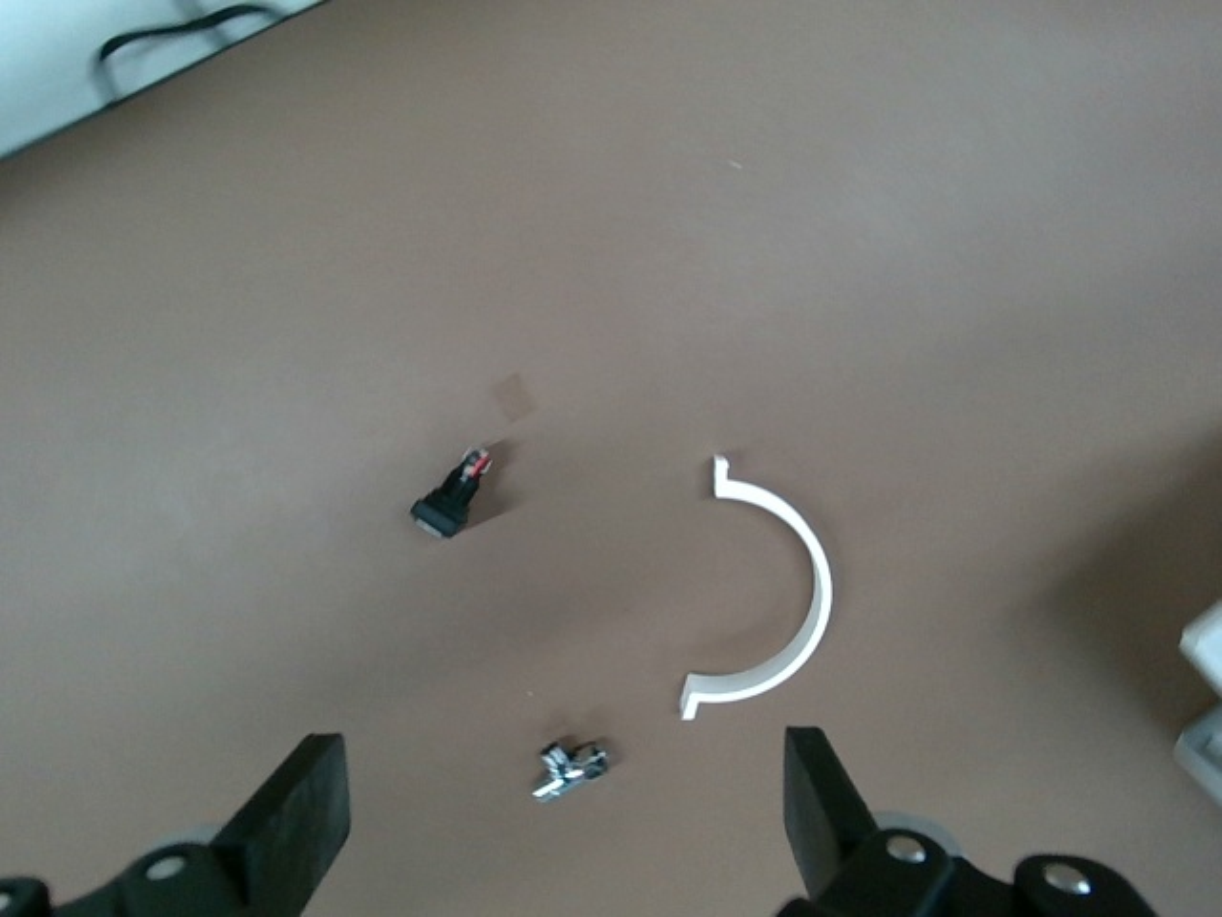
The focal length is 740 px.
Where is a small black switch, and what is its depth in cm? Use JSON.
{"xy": [449, 501], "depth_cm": 49.7}
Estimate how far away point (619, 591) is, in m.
0.54
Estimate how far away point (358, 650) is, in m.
0.56
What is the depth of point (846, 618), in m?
0.54
